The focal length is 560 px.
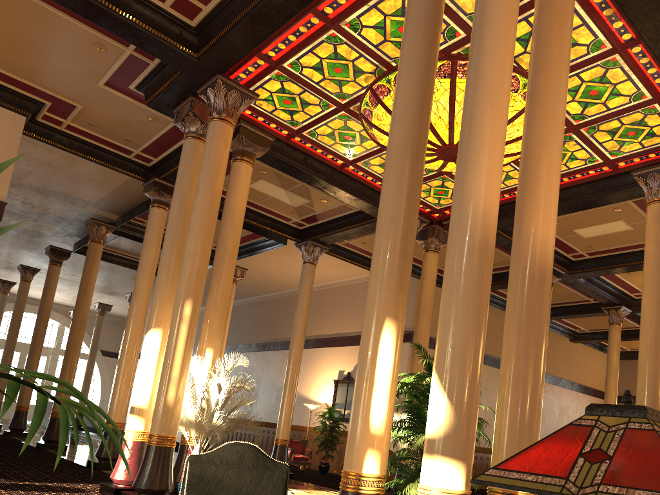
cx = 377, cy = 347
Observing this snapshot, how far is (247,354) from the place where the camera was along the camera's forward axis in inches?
887

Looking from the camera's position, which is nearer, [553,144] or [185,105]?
[553,144]

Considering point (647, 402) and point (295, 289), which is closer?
point (647, 402)

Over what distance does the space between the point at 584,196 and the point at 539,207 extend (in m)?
6.29

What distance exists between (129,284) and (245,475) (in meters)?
22.9

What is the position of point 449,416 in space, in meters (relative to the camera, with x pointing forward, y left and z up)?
(3.79, -0.52, -0.46)

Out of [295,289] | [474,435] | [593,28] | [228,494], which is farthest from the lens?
[295,289]

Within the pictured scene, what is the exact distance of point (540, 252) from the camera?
4.56 m

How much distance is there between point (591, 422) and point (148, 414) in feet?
26.1

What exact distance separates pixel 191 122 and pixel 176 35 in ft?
4.43

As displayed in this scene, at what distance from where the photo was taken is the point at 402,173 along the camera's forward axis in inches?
186

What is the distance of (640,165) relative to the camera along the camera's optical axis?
9.31m

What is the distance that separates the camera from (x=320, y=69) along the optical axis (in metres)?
7.89

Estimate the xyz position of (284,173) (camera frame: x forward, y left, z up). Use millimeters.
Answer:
(10561, 1734, 3285)

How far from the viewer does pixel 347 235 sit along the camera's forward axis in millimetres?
13475

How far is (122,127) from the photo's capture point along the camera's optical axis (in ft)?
33.5

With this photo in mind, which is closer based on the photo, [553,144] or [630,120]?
[553,144]

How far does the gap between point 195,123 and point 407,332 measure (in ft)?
29.6

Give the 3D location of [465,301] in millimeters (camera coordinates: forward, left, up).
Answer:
(3915, -635, 317)

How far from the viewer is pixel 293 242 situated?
15686mm

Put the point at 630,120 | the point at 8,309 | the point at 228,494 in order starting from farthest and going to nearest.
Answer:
the point at 8,309 → the point at 630,120 → the point at 228,494

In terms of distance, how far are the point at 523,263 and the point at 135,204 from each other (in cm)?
1250

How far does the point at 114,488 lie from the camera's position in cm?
746
